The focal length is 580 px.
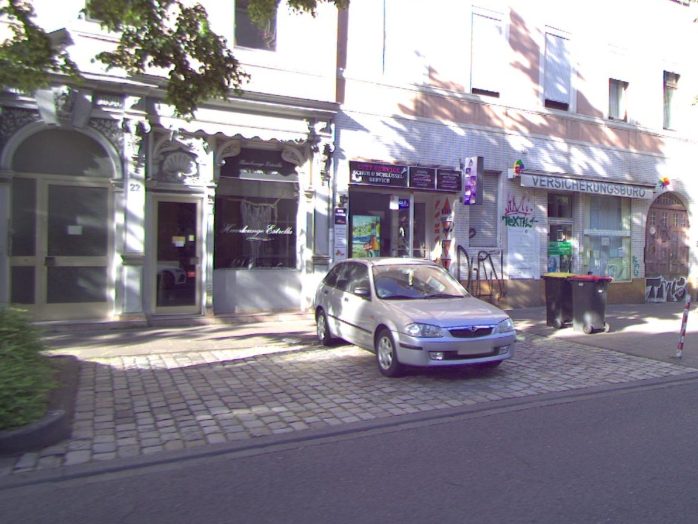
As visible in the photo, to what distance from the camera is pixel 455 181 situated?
13858 mm

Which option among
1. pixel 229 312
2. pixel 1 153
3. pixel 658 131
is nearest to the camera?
pixel 1 153

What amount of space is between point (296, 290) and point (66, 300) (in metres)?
4.25

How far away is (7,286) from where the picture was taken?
1102 cm

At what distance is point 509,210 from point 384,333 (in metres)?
8.61

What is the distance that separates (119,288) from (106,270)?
1.90ft

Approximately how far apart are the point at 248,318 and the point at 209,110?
13.1 ft

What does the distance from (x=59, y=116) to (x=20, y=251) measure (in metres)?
2.38

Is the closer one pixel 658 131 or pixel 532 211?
pixel 532 211

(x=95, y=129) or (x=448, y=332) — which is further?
(x=95, y=129)

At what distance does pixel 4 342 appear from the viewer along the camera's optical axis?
580 centimetres

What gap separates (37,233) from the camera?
11.1 meters

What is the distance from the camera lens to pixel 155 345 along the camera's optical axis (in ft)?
29.8

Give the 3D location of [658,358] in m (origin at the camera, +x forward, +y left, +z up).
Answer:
(7.86, -4.49, -1.35)

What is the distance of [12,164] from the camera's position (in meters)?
11.0

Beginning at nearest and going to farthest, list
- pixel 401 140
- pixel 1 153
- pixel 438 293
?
pixel 438 293
pixel 1 153
pixel 401 140

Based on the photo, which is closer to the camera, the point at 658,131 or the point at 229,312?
the point at 229,312

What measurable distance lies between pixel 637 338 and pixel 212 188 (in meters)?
8.95

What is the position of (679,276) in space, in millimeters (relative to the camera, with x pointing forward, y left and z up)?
(17731, -10916, -453)

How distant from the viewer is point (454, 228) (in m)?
14.1

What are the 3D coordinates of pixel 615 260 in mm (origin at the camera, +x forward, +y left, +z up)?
(16560, -8077, 30)

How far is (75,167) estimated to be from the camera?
11.3 m

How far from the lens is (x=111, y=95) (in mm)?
11144
